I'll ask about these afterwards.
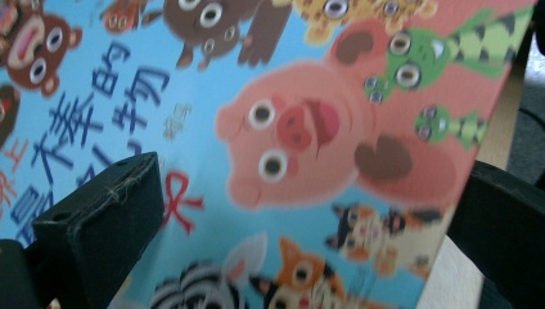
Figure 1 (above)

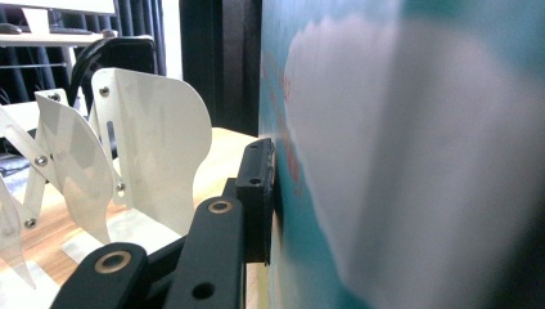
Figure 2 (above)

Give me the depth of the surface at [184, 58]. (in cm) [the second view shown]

139.8 centimeters

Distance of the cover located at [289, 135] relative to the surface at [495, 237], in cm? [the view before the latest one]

6.3 centimeters

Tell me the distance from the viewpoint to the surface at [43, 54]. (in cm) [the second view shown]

158.3 centimeters

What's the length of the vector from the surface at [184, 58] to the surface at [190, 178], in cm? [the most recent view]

128.8 centimeters

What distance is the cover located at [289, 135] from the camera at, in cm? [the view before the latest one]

9.4 centimeters

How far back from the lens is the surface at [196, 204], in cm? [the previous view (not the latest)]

9.8 centimeters

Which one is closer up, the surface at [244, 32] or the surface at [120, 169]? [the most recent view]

The surface at [120, 169]

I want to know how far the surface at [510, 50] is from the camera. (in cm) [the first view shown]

8.2 centimeters

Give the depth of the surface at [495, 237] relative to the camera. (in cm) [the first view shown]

7.1 centimeters

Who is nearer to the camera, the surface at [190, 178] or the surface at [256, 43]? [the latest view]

The surface at [190, 178]

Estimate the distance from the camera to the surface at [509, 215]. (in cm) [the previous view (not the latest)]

6.8 centimeters

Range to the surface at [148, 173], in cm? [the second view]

30.8 centimeters

